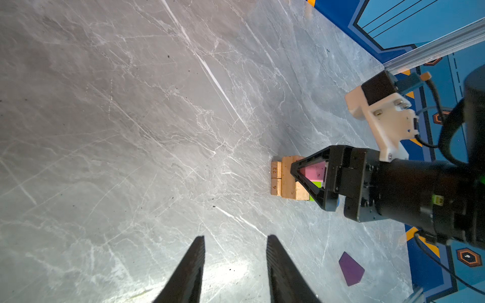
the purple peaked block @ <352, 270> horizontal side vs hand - Right
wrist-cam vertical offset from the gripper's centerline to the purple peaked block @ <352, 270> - Down by 263 mm
